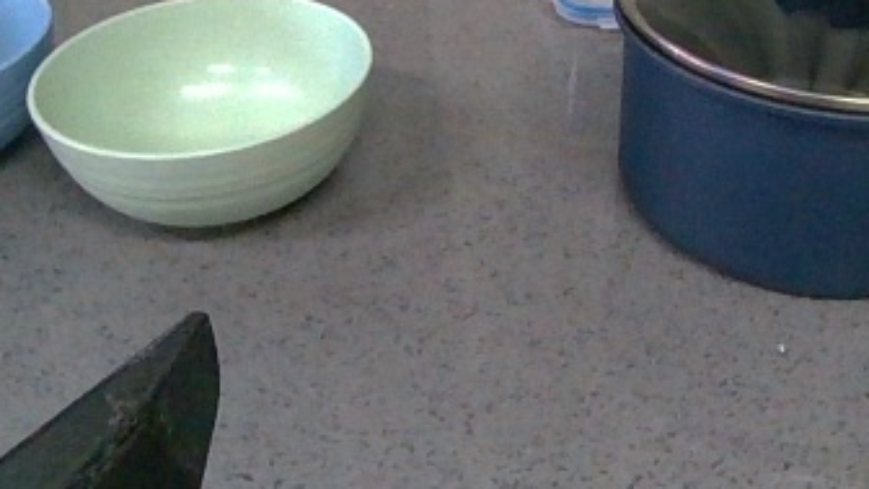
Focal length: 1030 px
Query: What's the remaining forward stroke to the green bowl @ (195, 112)?
Options: 330 millimetres | 156 millimetres
Result: 330 millimetres
Query: What lateral offset separates the green bowl from the gripper's fingertips?
Options: right: 166 millimetres | left: 166 millimetres
Result: left: 166 millimetres
